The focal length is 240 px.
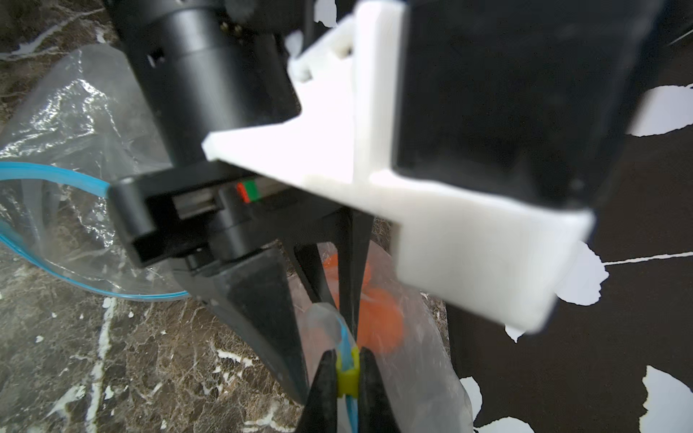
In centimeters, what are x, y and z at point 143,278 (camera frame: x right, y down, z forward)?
(-19.5, 5.1, 23.6)

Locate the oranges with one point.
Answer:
[378, 318]

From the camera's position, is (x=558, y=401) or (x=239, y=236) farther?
(x=558, y=401)

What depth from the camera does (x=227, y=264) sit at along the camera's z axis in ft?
0.253

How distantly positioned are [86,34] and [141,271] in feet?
0.882

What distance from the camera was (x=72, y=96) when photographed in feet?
0.591

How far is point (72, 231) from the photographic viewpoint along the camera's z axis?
21.8 cm

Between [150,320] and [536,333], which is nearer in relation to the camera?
[150,320]

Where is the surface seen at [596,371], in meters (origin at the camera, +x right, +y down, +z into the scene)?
(0.347, 0.189, 0.330)

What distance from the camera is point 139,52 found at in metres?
0.079

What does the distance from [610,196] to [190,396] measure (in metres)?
0.609

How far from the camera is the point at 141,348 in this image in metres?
0.219

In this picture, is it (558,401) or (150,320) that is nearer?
(150,320)

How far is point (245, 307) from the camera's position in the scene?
0.078 m

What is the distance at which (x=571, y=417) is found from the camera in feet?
1.102

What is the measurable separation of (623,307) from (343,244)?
17.58 inches

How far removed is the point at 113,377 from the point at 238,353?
0.329ft

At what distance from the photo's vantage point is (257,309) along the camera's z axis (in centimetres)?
8.1
